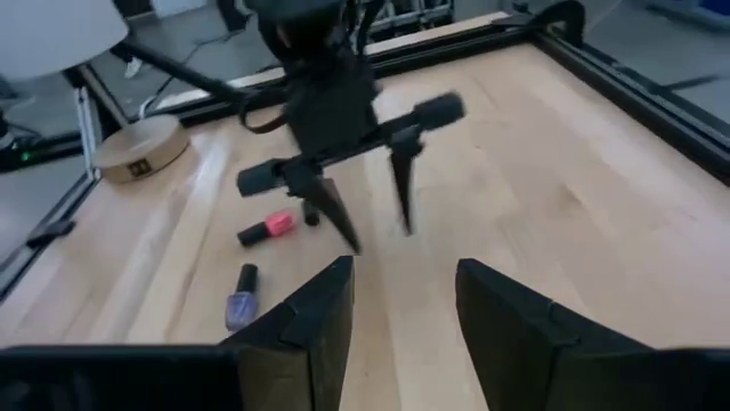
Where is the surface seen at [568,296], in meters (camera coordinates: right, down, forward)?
(0.148, 0.065, 0.268)

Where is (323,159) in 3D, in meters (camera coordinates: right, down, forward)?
(-0.034, -0.038, 0.288)

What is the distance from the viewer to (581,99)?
45.3cm

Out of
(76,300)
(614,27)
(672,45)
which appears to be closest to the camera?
(76,300)

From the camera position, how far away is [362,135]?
0.278 metres

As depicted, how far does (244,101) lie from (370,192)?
0.355 meters

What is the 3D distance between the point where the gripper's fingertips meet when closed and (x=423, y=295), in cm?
19.6

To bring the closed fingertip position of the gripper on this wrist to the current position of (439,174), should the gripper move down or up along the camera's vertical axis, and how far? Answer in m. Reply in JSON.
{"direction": "up", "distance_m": 0.056}

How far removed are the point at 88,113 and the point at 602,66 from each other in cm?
76.6

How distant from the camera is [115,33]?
0.472 meters

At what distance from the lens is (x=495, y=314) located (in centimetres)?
7.8

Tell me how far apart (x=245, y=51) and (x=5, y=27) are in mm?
3206

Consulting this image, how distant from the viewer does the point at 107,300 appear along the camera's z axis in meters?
0.369

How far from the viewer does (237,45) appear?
3.525m

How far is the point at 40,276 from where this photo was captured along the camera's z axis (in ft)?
1.389

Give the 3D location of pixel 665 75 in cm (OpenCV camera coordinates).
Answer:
(164.9, -72.9, 200.7)

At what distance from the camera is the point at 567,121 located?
16.76 inches

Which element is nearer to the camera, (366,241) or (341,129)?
(341,129)

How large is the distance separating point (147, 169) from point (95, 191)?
9.1cm

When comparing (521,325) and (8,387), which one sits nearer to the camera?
(8,387)

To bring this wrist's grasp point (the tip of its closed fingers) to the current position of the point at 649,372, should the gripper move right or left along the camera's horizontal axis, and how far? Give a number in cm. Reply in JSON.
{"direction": "right", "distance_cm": 2.1}

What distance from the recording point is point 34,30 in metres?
0.409

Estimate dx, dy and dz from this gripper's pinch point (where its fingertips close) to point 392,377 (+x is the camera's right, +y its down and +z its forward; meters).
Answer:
(0.007, 0.098, 0.143)

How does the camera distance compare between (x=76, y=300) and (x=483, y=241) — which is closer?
(x=483, y=241)

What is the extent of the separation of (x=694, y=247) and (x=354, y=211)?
11.24 inches

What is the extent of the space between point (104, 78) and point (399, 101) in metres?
0.438

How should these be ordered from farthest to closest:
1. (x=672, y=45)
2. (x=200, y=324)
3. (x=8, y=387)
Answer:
1. (x=672, y=45)
2. (x=200, y=324)
3. (x=8, y=387)
